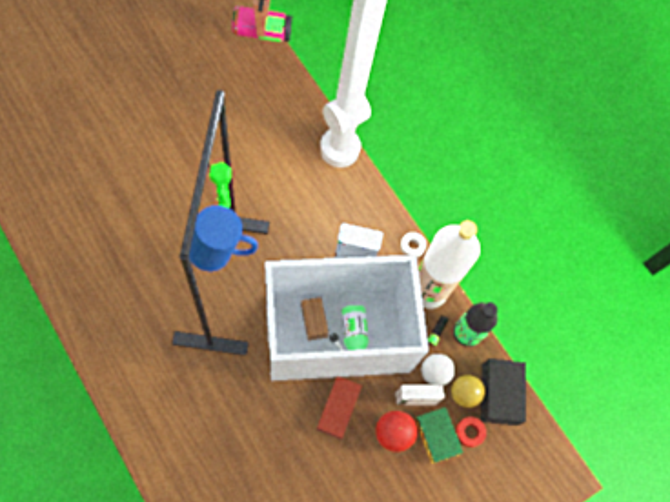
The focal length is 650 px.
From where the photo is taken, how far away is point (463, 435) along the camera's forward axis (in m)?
1.334

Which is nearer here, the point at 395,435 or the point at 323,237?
the point at 395,435

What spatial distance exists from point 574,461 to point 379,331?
0.492 metres

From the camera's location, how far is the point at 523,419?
1325 mm

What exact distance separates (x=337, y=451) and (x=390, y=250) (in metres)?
0.477

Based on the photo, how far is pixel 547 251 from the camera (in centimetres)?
234.3

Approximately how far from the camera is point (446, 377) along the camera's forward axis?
134.5cm

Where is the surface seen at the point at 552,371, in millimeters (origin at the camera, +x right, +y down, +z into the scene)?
(724, 404, 2160)

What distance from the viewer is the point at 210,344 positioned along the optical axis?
4.470 ft

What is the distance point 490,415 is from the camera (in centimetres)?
132.2

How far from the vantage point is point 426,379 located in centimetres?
135.8

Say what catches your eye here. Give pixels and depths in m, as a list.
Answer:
- jar (274, 24): 1.561 m
- bottle (355, 328): 1.372 m
- box (503, 391): 1.345 m

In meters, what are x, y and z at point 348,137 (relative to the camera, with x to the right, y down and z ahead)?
(0.031, -0.254, 1.515)

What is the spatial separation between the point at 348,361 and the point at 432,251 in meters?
0.267

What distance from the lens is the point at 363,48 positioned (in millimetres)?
1247

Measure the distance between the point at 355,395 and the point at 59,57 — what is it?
1098 millimetres

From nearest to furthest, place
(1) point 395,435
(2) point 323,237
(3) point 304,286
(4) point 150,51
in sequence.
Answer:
(1) point 395,435 → (3) point 304,286 → (2) point 323,237 → (4) point 150,51

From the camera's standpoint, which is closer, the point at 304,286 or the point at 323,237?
the point at 304,286
